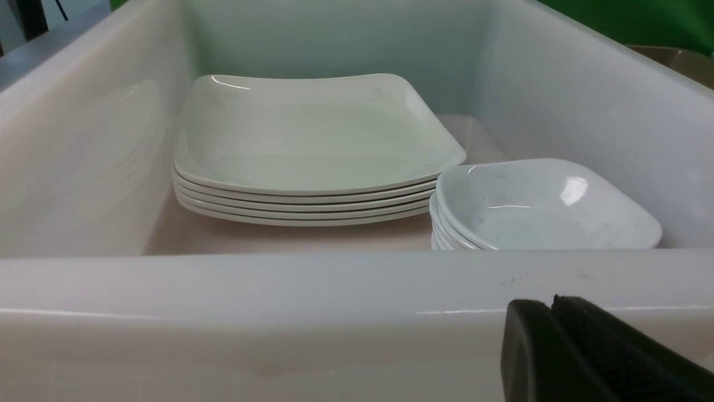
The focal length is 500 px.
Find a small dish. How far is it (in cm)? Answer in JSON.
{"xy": [534, 204], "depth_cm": 34.2}
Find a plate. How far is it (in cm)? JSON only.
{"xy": [326, 135], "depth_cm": 46.3}
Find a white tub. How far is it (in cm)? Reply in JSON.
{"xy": [276, 325], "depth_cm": 10.7}
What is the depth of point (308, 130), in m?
0.471
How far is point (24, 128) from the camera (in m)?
0.218
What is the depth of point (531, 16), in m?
0.470
